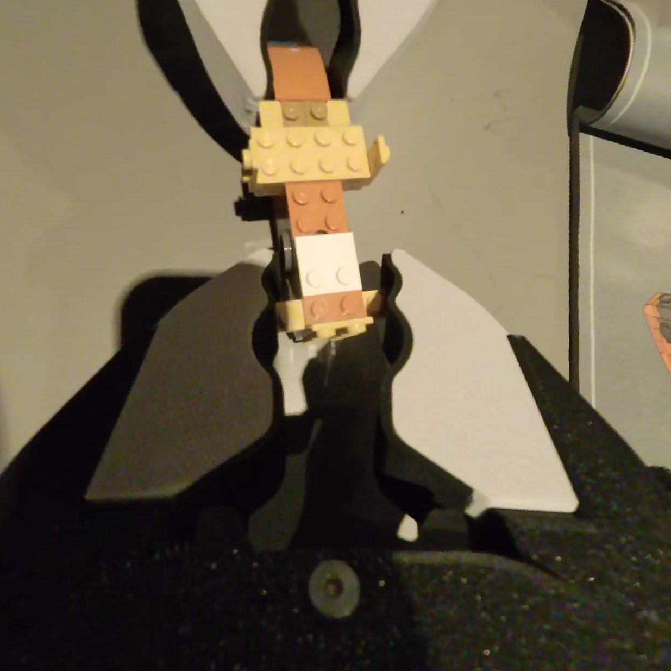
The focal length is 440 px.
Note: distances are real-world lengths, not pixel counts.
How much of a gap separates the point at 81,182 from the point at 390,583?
0.155 meters

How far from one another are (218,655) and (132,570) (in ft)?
0.046

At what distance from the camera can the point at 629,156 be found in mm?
190

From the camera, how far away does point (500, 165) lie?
0.181 m

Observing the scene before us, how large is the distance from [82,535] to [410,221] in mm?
143

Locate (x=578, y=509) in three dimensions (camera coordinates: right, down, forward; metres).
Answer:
(0.034, 0.024, 0.066)

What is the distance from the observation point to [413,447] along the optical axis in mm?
72

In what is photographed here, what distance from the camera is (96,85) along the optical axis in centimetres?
15.2

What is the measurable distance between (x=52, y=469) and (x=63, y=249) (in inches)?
3.92

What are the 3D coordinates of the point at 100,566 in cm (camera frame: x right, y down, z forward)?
(-3.0, 2.8, 5.8)

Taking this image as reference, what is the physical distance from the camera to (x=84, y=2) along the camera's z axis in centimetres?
15.6

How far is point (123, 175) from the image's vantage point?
0.487 ft

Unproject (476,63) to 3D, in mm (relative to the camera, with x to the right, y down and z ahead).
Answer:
(65, -126, 188)

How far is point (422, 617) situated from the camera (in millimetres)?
51

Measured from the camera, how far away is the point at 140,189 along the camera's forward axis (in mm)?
149

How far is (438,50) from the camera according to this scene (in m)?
0.185

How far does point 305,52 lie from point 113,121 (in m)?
0.078
